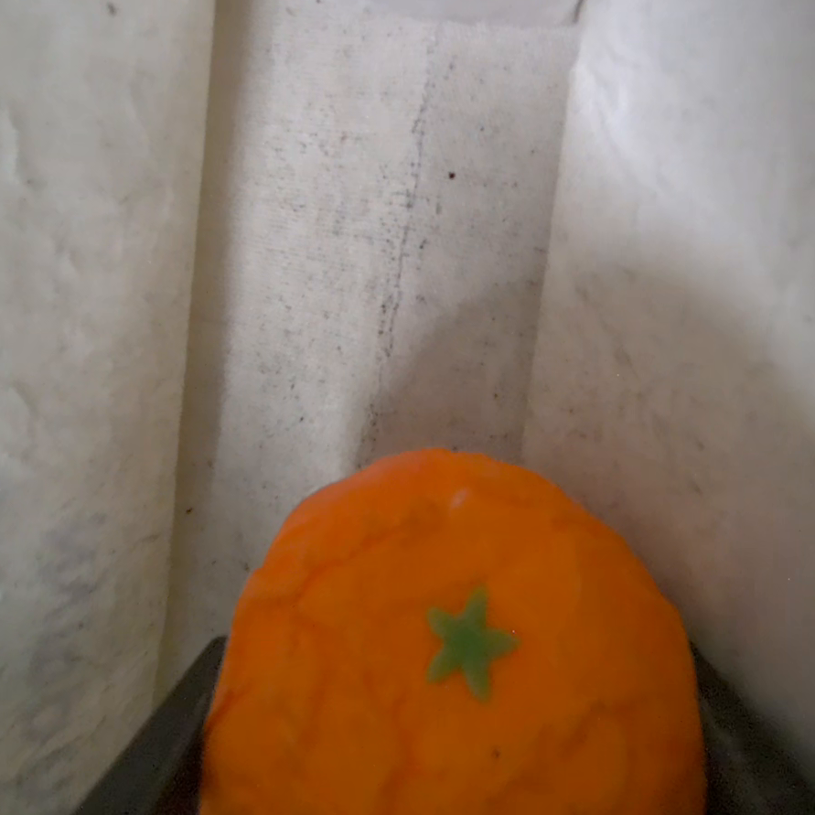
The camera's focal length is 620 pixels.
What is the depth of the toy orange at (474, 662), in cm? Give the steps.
Physical span ≈ 5.9 cm
Opposite edges: (224, 662), (693, 662)
Apparent span = 693 - 224 = 469 px
Distance from the camera = focal length · physical span / apparent span = 620 · 5.9 / 469 = 7.8 cm
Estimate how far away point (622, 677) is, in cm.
7.4
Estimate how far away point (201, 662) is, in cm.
8.4
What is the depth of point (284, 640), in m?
0.076
